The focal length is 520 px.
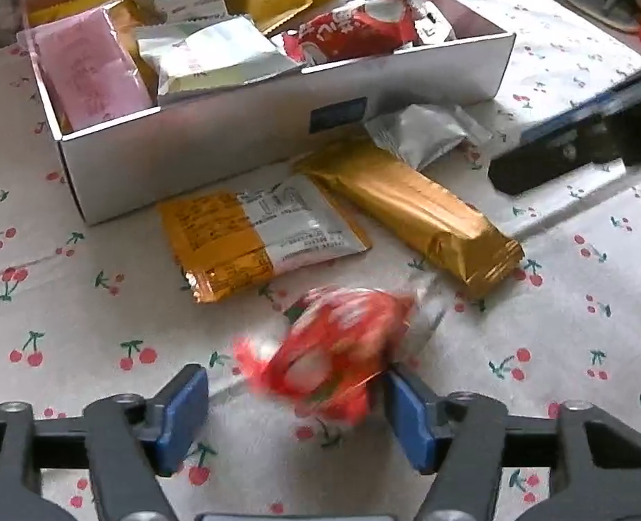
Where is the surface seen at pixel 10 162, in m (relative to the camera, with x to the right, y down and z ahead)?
(-0.162, -0.051, 0.232)

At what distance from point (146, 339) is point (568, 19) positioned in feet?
1.61

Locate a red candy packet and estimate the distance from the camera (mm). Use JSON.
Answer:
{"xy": [334, 352], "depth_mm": 136}

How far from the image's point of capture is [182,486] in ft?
0.48

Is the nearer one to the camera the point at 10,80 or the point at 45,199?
the point at 45,199

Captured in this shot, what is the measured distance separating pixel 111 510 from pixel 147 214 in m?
0.17

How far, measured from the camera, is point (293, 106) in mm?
221

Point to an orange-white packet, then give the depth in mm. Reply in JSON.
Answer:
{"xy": [264, 233], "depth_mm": 198}

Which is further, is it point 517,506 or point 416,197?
point 416,197

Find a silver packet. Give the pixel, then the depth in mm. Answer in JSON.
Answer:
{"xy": [420, 133], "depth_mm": 242}

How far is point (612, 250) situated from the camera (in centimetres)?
22.4

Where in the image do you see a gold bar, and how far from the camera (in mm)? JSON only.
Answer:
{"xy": [409, 213], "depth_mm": 205}

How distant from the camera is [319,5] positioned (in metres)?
0.28

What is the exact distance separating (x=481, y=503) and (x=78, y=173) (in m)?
0.18

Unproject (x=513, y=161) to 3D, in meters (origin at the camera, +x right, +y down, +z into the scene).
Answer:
(0.067, -0.034, 0.167)

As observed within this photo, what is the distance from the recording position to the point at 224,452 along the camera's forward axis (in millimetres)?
155

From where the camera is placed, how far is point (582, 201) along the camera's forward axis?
24.6 cm

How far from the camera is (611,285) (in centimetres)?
20.8

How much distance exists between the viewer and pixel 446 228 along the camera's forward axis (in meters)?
0.20

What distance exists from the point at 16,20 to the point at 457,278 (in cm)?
35.1

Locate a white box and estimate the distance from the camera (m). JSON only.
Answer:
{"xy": [271, 130], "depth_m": 0.225}

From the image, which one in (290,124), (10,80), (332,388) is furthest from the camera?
(10,80)
